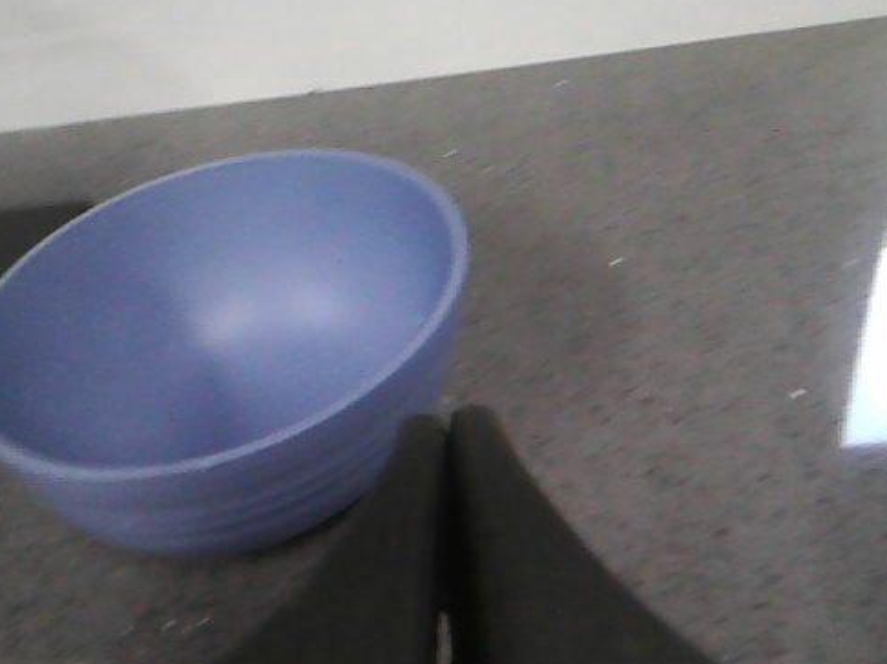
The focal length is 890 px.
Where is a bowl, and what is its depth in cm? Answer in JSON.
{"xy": [198, 371], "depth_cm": 33.0}
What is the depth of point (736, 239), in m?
0.379
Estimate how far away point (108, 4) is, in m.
0.520
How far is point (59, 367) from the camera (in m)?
0.293
